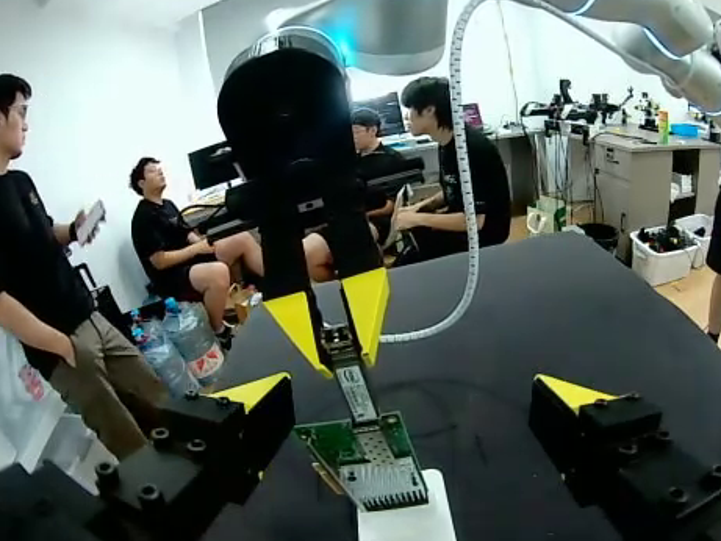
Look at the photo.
**camera to the point at (642, 186) distance pls
No need to be exact. Answer in a sentence.**
The point at (642, 186) appears at a camera distance of 1.3 m.

**camera to the point at (191, 144) distance pls
No need to be exact. Answer in a sentence.**
The point at (191, 144) appears at a camera distance of 2.7 m.

**camera to the point at (244, 44) distance pls
No need to be exact. Answer in a sentence.**
The point at (244, 44) appears at a camera distance of 2.3 m.

**camera to the point at (520, 352) distance pls
No need to be exact. Answer in a sentence.**
The point at (520, 352) appears at a camera distance of 0.4 m.

**camera to the point at (421, 316) distance pls
No need to be exact. Answer in a sentence.**
The point at (421, 316) appears at a camera distance of 0.5 m.

